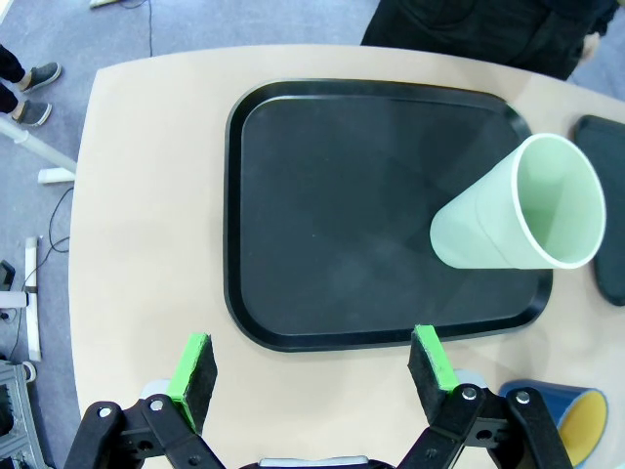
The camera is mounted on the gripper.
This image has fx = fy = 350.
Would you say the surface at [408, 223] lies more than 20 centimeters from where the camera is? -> Yes.
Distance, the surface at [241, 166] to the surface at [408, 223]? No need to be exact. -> 17 centimeters.
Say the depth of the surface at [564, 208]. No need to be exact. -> 22 centimeters.
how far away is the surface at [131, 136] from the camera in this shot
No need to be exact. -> 34 centimeters.
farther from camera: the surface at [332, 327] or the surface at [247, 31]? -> The surface at [247, 31].
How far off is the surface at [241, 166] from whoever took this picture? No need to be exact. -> 34 centimeters.
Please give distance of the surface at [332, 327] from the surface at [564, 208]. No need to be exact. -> 23 centimeters.
